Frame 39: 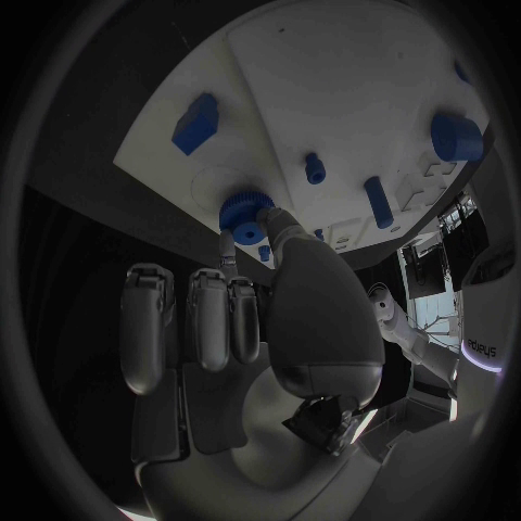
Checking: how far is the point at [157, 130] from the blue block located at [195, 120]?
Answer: Just about 0.046 metres.
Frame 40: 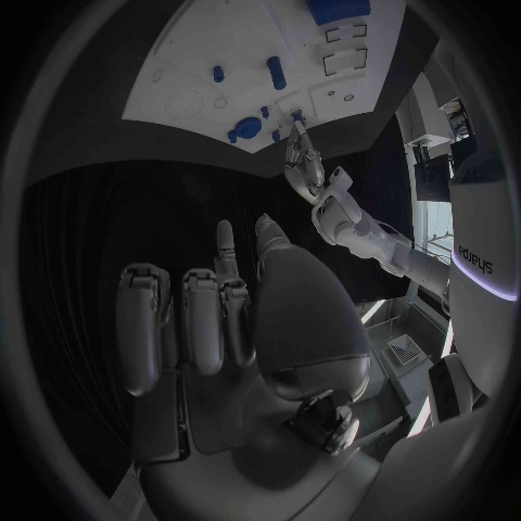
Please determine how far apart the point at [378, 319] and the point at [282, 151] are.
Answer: Roughly 3.310 metres.
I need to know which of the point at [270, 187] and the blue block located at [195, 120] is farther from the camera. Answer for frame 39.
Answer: That would be the point at [270, 187].
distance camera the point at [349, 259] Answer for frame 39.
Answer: Close to 0.424 metres.
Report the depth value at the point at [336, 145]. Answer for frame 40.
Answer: Roughly 0.488 metres.
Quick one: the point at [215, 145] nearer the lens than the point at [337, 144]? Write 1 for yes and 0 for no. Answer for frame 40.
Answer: 1
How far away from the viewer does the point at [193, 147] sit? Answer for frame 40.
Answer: Estimated at 0.298 metres.
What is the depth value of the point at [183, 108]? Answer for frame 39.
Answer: The point at [183, 108] sits about 0.062 metres away.
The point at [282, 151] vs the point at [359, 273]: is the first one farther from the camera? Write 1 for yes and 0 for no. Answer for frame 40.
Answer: 0
